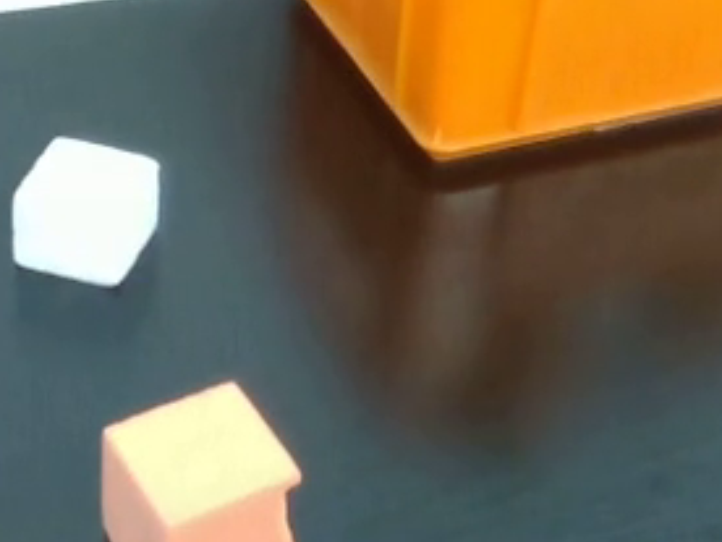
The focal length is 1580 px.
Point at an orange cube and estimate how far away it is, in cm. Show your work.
Pixel: (197, 472)
Opposite edges: (111, 539), (294, 461)
Apparent span = √((294 − 111)² + (539 − 461)²) = 199 px
Physical span ≈ 5.2 cm
Depth = focal length × physical span ÷ apparent span = 1580 × 5.2 ÷ 199 = 41.3 cm
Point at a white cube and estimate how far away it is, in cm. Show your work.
Pixel: (87, 205)
Opposite edges: (14, 195), (156, 229)
Apparent span = √((156 − 14)² + (229 − 195)²) = 146 px
Physical span ≈ 4.6 cm
Depth = focal length × physical span ÷ apparent span = 1580 × 4.6 ÷ 146 = 49.8 cm
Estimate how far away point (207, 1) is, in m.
0.651
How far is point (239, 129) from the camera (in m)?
0.575
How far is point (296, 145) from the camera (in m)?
0.570
